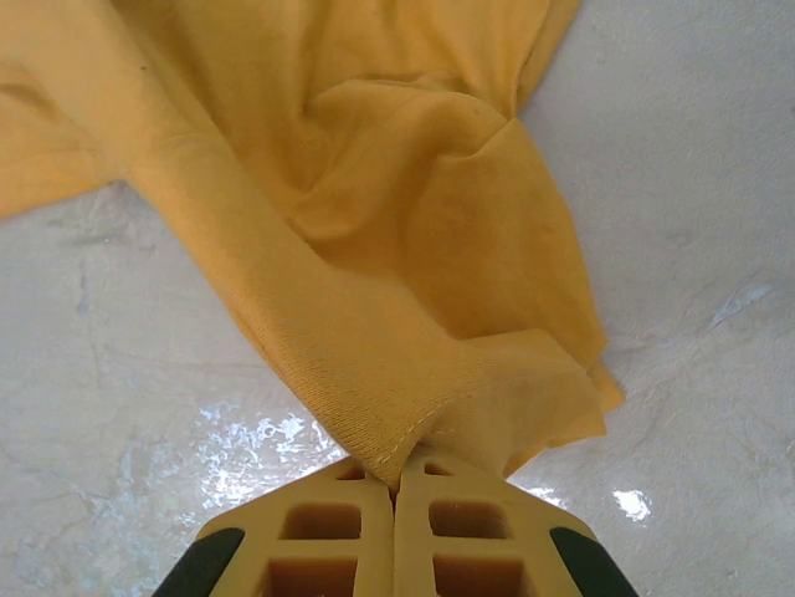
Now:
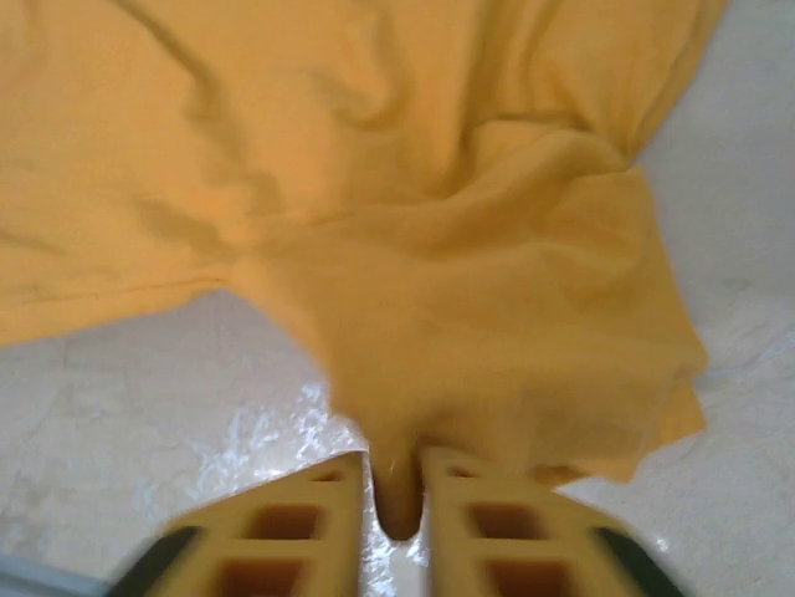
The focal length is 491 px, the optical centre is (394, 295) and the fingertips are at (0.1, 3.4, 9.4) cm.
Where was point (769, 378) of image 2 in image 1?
[726, 343]
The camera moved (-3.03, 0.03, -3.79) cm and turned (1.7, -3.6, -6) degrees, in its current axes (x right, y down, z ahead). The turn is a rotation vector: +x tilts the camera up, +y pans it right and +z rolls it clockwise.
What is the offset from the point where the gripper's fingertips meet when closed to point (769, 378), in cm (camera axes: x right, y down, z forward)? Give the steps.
Same point in image 1: (726, 343)
Lens distortion: small
Without the rotation = (726, 343) rotated by (-1.7, 3.6, 6) degrees = (767, 398)
Parallax in y = 398 - 378 = 20 px
Pixels from centre = 398 - 295 = 103 px
Depth = (focal length · move down - pixels from centre · move ahead) / parallax = (491 · 0.03 - 103 · (-3.79)) / 20 = (14.73 - (-390.37)) / 20 = 405.1 / 20 = 20.3 cm
Right of the camera ≈ 15.7 cm
Down from the camera ≈ 3.5 cm
From the fingertips = (right, down, depth) - fingertips = (15.7, 3.5, 20.3) - (0.1, 3.4, 9.4) = (15.6, 0.1, 10.9) cm
Would the fingertips close on that exact spot? no
